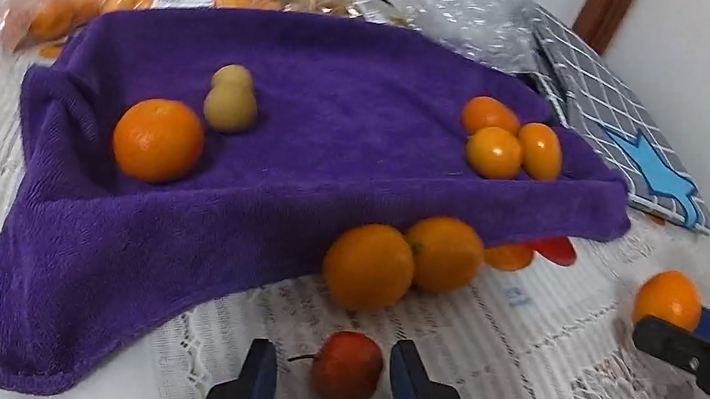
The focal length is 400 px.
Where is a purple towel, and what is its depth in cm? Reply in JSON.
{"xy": [358, 137], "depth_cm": 22.5}
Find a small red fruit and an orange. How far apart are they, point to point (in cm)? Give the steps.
Small red fruit: pixel (347, 365), depth ≈ 11.5 cm
Orange: pixel (369, 265), depth ≈ 13.5 cm
Offset across the image ≈ 3.0 cm
Depth offset = 13.5 − 11.5 = 2.0 cm
Total distance = √(offset across the image² + depth offset²) = √(3.0² + 2.0²) = 3.6 cm
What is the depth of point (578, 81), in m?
0.371
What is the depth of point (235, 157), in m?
0.187
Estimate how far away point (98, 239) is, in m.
0.104
